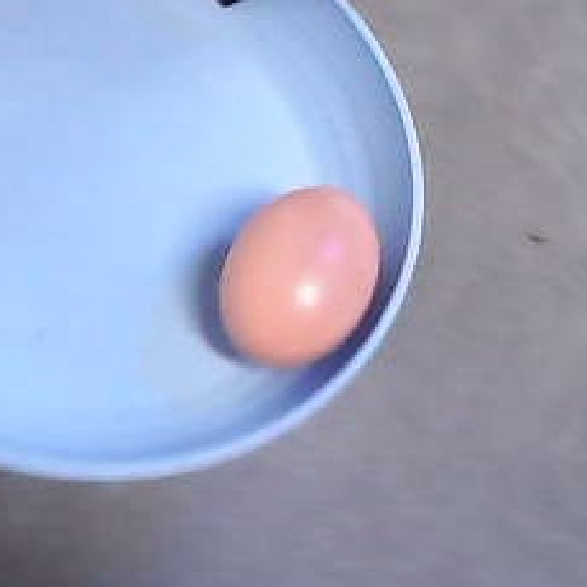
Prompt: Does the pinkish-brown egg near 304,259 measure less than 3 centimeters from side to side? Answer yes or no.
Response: no

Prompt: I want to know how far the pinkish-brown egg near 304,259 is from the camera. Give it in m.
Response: 0.33

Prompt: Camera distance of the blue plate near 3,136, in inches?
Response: 14

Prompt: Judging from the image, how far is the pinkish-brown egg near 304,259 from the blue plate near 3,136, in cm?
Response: 11

